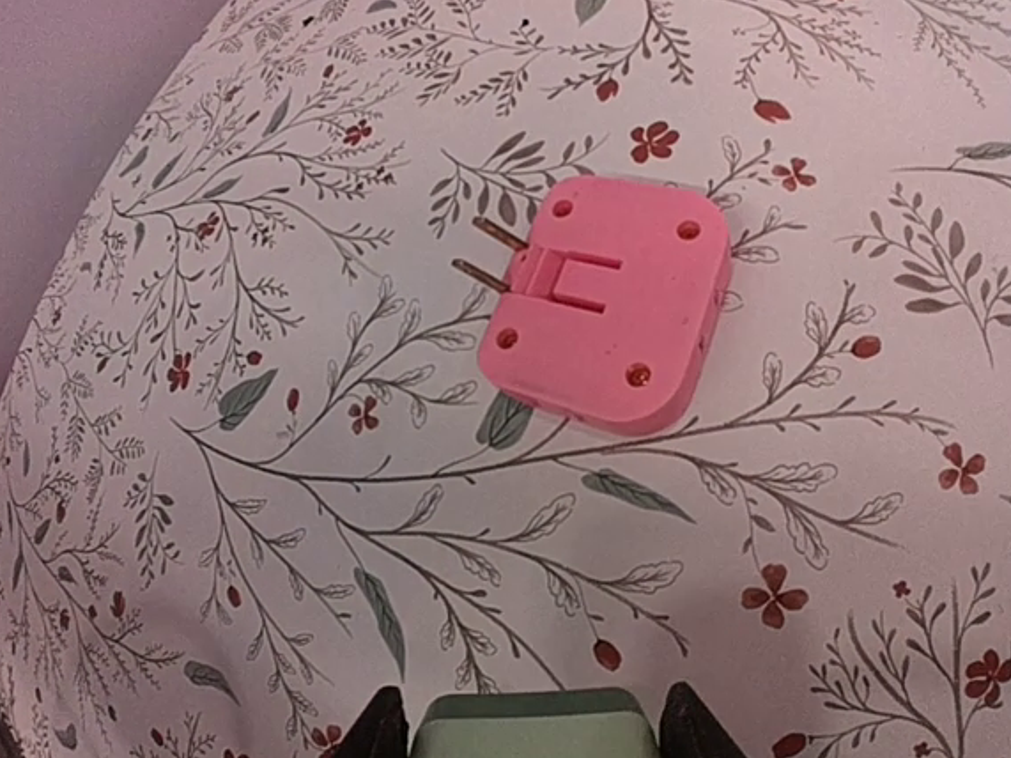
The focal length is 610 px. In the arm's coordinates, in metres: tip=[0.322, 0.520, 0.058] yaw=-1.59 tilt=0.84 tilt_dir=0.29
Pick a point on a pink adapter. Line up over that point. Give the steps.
Pink adapter: pixel (606, 314)
Spot straight below the gripper: (535, 715)
Offset right in the picture ≈ 0.010 m
Offset up in the picture ≈ 0.087 m
Picture right, in the arm's axes = (cos(yaw), sin(yaw)) = (cos(-1.59), sin(-1.59)) = (-0.019, -1.000)
Picture up, in the arm's axes = (-sin(yaw), cos(yaw)) = (1.000, -0.019)
Move = offset right · picture right + offset up · picture up = 0.010 · (-0.019, -1.000) + 0.087 · (1.000, -0.019) = (0.087, -0.012) m
Target = tip + move = (0.322, 0.520) + (0.087, -0.012) = (0.409, 0.508) m
Distance to move = √(0.087² + (-0.012)²) = 0.088 m
Lined up before the move (within 0.02 m)? 0.088 ≥ 0.02, so no
